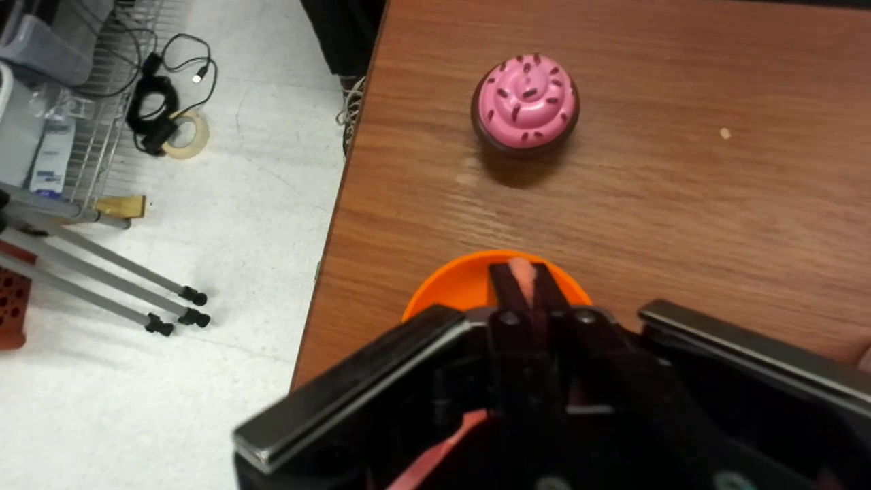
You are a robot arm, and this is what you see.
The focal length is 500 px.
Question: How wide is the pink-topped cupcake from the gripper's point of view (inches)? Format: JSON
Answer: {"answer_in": 1.9}

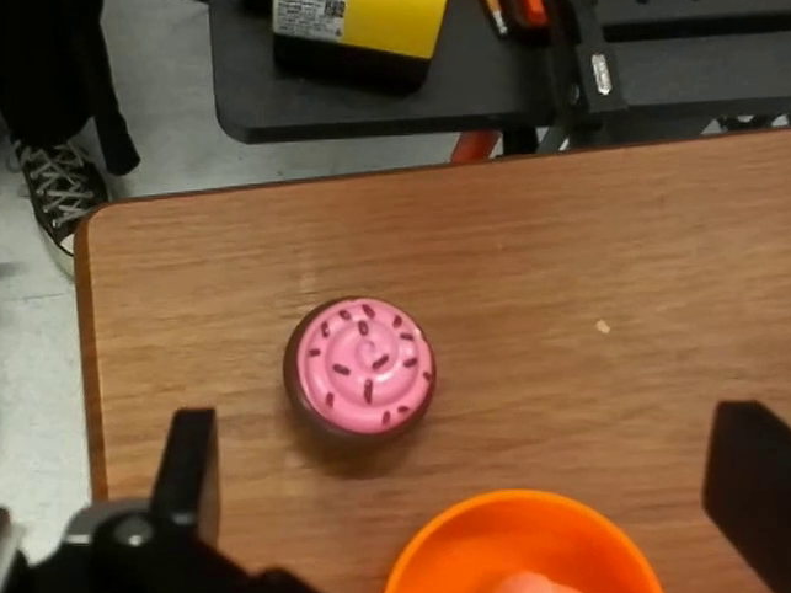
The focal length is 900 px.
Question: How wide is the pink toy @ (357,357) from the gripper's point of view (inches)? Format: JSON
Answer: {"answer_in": 1.9}

